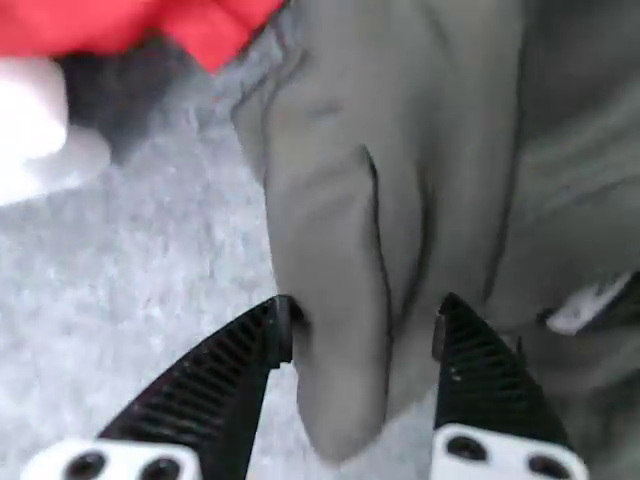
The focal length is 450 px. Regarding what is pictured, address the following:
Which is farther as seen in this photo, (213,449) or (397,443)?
(397,443)

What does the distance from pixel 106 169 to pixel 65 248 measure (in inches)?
1.33

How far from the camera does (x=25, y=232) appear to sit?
16.3 cm

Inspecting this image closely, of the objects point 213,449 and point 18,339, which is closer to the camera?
point 213,449

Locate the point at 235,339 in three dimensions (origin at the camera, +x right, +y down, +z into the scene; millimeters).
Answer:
(-18, 26, 110)

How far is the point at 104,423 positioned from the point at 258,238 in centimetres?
9.5

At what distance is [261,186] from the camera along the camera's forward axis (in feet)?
0.524

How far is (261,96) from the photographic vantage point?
15.0 cm

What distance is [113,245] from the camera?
6.46 inches

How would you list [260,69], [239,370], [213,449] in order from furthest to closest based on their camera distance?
[260,69]
[239,370]
[213,449]

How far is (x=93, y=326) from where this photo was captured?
0.558ft

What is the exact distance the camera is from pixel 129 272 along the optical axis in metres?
0.166

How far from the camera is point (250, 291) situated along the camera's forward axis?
0.168 m

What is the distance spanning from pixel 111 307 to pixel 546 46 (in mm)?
173

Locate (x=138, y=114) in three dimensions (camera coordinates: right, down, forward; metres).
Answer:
(-0.057, -0.040, 0.154)

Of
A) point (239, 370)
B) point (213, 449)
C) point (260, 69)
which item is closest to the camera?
point (213, 449)

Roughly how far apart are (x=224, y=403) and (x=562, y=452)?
5.9 cm

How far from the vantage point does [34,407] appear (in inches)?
6.92

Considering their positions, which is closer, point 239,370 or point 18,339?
point 239,370

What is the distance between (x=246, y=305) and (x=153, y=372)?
0.045 m

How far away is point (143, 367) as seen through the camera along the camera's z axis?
17.3 cm

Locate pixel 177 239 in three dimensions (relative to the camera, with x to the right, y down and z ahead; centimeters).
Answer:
(-4.7, 0.2, 16.4)

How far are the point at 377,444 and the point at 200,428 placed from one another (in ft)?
0.386
